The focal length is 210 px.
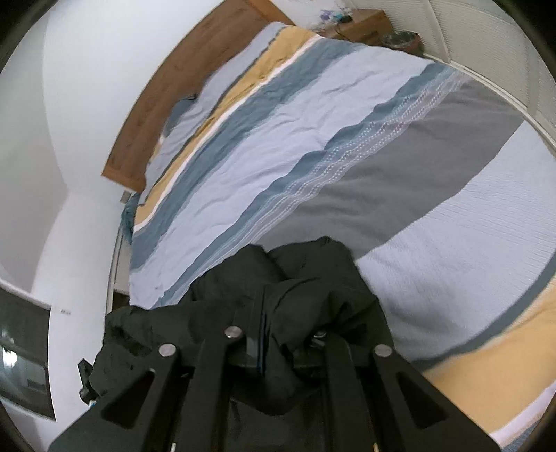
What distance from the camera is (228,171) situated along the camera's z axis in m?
0.677

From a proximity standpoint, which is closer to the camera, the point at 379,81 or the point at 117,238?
the point at 379,81

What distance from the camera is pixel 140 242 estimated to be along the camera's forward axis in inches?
44.74

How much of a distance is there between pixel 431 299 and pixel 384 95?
0.423m

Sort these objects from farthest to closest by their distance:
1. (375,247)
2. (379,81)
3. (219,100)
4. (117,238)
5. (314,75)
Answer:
(117,238) → (219,100) → (314,75) → (379,81) → (375,247)

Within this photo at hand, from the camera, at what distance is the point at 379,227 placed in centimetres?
29.8

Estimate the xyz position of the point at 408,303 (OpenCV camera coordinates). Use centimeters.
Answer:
(17.5, 9.2, 23.6)

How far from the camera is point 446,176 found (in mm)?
244

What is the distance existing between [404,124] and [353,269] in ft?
0.950

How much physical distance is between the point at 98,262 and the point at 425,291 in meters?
2.134

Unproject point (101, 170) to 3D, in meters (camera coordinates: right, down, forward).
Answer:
(-1.547, -0.563, 1.354)

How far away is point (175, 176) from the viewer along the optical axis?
1.093m

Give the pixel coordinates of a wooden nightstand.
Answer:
(361,24)

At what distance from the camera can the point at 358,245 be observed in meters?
0.313

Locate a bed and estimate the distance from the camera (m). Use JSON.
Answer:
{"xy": [451, 278], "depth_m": 0.206}

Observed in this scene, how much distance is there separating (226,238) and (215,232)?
2.50 inches

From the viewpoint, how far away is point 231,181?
63.7 centimetres

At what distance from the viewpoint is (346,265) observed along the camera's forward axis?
0.958 ft

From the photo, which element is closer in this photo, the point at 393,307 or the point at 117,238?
the point at 393,307
